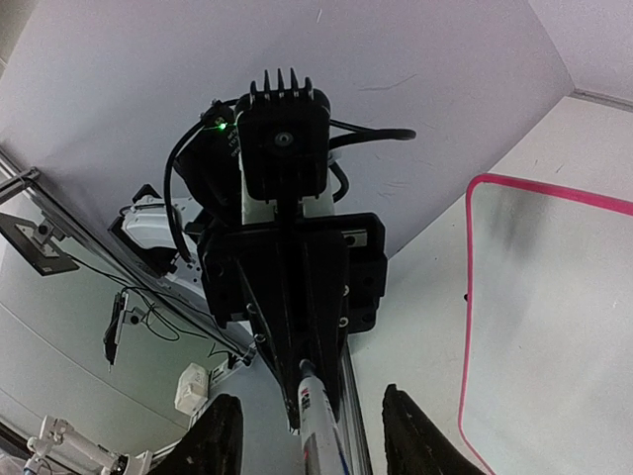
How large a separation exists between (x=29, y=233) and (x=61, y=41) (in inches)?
17.51

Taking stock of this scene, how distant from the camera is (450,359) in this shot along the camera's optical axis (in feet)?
1.443

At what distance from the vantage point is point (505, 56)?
1.778ft

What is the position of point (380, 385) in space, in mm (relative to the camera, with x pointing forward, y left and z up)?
(505, -114, -237)

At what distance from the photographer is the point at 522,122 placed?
1.977ft

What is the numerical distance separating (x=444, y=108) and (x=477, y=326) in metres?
0.480

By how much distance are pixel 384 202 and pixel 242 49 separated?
0.406m

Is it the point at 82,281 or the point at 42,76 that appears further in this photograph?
the point at 82,281

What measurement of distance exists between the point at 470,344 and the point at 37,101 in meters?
0.890

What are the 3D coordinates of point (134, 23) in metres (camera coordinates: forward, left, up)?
(0.496, 0.330, 0.404)

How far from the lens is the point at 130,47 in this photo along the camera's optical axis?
0.520 meters

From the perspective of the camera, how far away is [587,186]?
40.9cm

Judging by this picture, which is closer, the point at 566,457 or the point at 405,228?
the point at 566,457

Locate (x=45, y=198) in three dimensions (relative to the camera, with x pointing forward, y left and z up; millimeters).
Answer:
(628, 616, 91)

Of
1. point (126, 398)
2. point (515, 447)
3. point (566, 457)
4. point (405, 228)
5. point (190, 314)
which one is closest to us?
point (566, 457)

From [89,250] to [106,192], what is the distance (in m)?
0.158

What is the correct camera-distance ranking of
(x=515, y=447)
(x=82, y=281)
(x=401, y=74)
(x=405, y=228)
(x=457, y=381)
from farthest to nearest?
(x=82, y=281), (x=405, y=228), (x=401, y=74), (x=457, y=381), (x=515, y=447)

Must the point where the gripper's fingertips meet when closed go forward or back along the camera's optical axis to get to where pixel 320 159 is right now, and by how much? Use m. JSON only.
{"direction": "forward", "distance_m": 0.051}

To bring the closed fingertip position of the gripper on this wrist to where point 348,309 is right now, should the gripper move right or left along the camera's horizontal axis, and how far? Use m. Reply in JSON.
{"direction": "right", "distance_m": 0.019}

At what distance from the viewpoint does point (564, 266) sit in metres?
0.163

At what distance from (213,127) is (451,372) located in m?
0.427

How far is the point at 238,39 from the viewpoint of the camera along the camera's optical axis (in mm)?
531

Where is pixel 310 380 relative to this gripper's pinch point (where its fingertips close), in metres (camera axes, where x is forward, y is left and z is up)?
(0.023, 0.002, -0.001)

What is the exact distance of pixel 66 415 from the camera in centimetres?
157.6

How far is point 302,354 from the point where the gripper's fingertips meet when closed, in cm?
3.9

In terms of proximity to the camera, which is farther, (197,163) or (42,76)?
(42,76)

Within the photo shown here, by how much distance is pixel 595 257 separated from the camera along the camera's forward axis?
0.139 meters
